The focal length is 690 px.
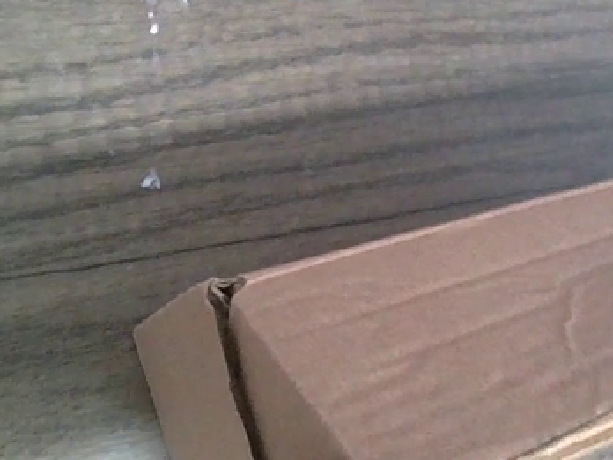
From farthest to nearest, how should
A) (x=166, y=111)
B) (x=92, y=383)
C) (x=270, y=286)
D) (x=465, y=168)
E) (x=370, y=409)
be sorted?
1. (x=465, y=168)
2. (x=166, y=111)
3. (x=92, y=383)
4. (x=270, y=286)
5. (x=370, y=409)

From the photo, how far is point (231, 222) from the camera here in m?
0.211

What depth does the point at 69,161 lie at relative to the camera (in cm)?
19.7

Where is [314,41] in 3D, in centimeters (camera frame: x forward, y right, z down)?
(23.4, 0.3, -6.2)

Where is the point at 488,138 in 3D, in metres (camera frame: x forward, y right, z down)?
(0.253, 0.067, -0.033)

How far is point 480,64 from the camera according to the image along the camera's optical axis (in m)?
0.257

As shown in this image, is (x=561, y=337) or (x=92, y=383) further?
(x=92, y=383)

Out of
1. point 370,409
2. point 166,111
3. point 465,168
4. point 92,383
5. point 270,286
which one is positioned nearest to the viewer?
point 370,409

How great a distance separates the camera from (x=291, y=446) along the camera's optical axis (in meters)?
0.102

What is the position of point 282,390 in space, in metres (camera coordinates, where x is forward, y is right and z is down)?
(0.102, -0.004, 0.024)

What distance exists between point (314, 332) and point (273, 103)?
129 mm

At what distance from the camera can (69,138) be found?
198 mm

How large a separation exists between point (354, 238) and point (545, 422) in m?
0.137

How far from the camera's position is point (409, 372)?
0.099m

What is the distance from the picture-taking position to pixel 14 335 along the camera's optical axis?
18.4 centimetres

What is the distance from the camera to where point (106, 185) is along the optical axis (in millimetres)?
200

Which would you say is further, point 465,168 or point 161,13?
point 465,168

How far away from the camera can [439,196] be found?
240 millimetres

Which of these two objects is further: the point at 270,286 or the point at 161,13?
the point at 161,13

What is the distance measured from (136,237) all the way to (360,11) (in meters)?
0.111

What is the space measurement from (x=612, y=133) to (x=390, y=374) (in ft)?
0.716

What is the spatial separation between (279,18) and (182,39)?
34 mm

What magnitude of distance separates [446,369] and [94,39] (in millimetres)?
154
